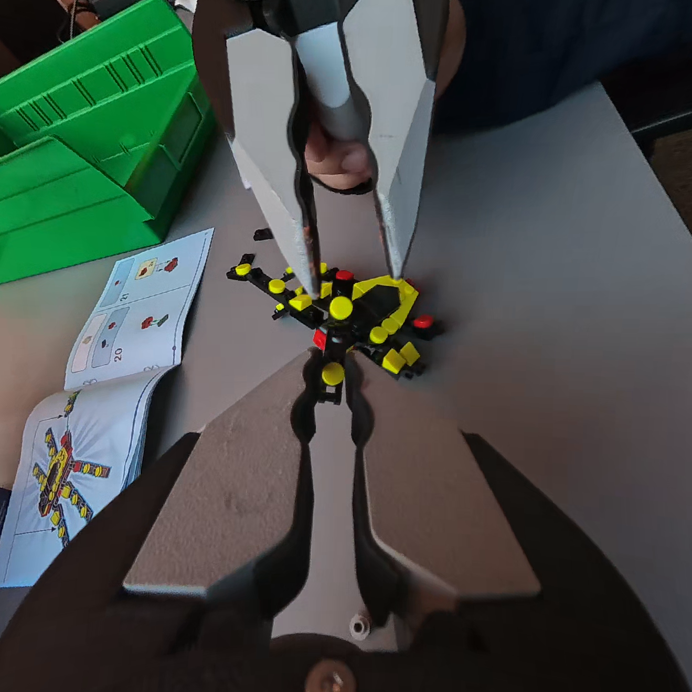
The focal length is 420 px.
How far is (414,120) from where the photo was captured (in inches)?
5.86

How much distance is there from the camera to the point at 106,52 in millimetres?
438

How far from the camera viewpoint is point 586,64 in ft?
0.92

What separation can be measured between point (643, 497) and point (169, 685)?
0.16 m

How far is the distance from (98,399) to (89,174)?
0.533 feet

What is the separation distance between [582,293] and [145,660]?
0.21m

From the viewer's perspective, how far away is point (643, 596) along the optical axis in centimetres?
12.8

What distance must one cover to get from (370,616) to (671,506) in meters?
0.11

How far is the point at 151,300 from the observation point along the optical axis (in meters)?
0.32

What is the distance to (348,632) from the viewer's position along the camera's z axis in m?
0.15

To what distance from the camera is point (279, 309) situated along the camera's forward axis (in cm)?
25.1

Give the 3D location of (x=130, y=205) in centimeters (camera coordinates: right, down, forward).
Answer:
(-16.4, -10.3, 33.1)

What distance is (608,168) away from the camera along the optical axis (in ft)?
0.79

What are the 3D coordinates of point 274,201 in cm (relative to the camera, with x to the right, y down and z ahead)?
(-2.6, -4.9, 15.4)

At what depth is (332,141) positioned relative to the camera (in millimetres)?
219

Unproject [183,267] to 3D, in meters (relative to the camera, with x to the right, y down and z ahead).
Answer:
(-0.127, -0.058, 0.334)
